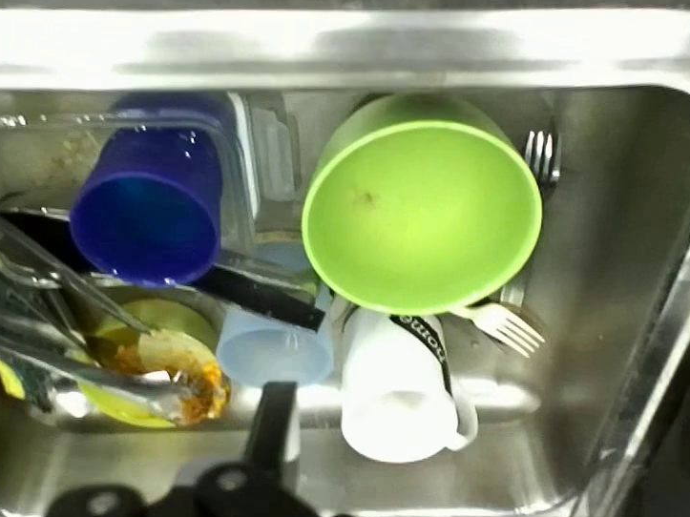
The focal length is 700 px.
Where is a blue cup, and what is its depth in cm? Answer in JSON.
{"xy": [156, 199], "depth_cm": 41.9}
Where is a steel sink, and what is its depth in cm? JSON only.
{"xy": [416, 51], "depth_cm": 30.2}
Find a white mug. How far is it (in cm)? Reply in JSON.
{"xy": [399, 398], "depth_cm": 52.6}
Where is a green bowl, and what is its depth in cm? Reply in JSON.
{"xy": [423, 217], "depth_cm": 47.8}
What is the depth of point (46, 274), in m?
0.47
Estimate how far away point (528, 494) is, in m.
0.57
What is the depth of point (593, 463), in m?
0.53
